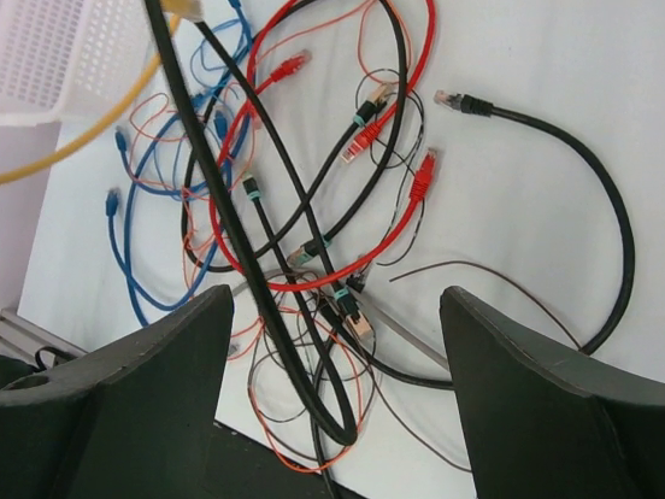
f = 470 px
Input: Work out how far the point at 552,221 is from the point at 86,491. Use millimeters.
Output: about 307 mm
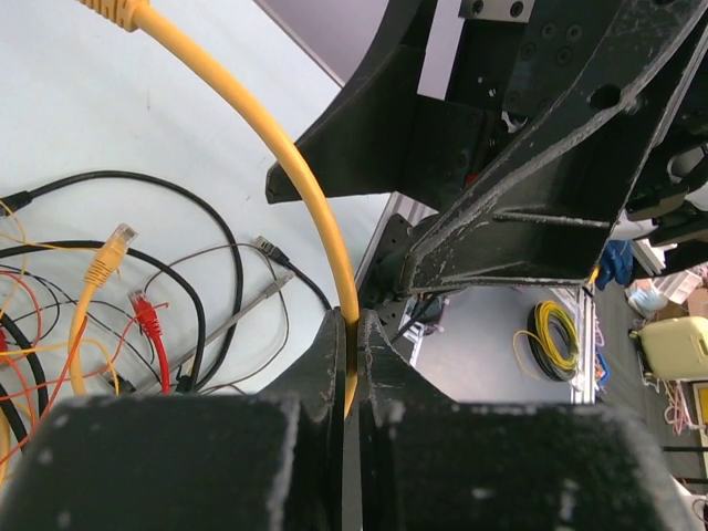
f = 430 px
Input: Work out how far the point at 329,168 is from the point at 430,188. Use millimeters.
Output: about 54 mm
